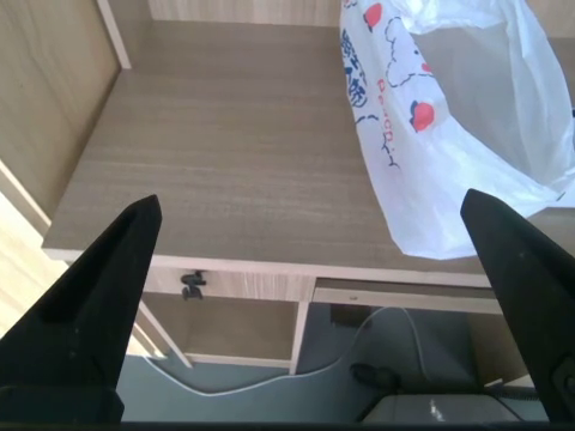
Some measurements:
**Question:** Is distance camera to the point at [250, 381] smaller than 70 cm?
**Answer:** No.

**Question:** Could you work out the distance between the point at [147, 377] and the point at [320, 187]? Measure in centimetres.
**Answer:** 77.2 cm.

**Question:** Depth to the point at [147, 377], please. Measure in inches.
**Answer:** 38.6 in.

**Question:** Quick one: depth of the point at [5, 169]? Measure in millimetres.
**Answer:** 395 mm.

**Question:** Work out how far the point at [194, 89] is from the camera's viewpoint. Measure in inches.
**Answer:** 22.6 in.

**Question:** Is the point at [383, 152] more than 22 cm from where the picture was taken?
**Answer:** Yes.

